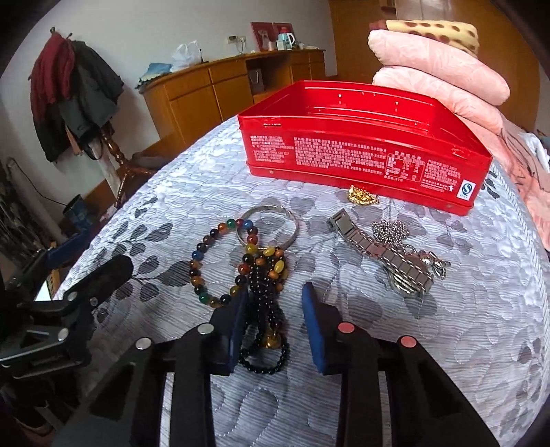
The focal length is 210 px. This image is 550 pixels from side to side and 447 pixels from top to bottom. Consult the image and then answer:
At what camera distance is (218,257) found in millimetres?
155

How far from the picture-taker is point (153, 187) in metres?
0.243

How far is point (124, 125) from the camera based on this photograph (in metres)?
1.221

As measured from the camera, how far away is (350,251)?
0.468 feet

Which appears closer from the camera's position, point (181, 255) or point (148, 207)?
point (181, 255)

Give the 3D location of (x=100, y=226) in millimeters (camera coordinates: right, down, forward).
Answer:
(-1253, -56, 1138)

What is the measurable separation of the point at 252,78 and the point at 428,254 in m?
1.994

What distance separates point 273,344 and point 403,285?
0.285ft

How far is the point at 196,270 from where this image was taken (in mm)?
145

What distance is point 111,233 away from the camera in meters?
0.196

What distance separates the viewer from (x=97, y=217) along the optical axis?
48.24 inches

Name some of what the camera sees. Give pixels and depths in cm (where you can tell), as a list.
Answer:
- black bead strand (265, 309)
- ball chain (390, 229)
- red tin (361, 158): 15.7 cm
- bedspread (446, 326)

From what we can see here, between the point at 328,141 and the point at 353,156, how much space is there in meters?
0.024

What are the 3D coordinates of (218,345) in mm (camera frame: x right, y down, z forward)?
(-21, 41, 70)

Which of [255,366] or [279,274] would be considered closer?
[255,366]

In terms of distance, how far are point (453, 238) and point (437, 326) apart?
8.2cm

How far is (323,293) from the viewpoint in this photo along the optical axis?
0.409 feet

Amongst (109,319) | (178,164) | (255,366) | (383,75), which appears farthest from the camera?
(383,75)
